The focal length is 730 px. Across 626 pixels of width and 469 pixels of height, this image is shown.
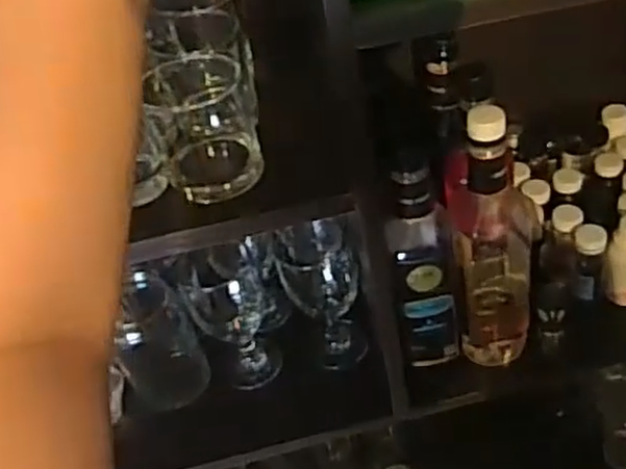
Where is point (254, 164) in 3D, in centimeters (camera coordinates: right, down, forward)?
(-4.1, -5.1, 56.2)

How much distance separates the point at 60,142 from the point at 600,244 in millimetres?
551

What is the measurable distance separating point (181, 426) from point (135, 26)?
29.10 inches

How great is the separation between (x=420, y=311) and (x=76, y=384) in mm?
399

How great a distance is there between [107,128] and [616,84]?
0.698 m

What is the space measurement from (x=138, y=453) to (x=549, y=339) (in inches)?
21.26

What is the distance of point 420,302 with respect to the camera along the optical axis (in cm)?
64.8

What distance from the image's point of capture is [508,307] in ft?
2.392

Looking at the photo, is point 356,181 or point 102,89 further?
point 356,181

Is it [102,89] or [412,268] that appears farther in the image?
[412,268]

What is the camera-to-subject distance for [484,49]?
32.49 inches

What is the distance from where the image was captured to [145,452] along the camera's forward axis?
0.956 m

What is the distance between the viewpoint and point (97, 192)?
30.8 cm

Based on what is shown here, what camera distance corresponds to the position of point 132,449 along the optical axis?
949 mm

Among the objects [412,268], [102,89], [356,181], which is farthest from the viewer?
[412,268]

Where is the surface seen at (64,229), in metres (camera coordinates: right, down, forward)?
(-0.093, -0.002, 0.297)

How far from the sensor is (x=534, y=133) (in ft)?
2.748

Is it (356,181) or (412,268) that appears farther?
(412,268)

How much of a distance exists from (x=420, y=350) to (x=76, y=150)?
450 mm

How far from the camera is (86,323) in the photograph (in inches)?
12.07

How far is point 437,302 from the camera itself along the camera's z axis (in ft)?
2.126

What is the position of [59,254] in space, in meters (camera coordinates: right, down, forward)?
(-0.094, 0.008, 0.296)

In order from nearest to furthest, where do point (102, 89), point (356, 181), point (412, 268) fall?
point (102, 89) < point (356, 181) < point (412, 268)
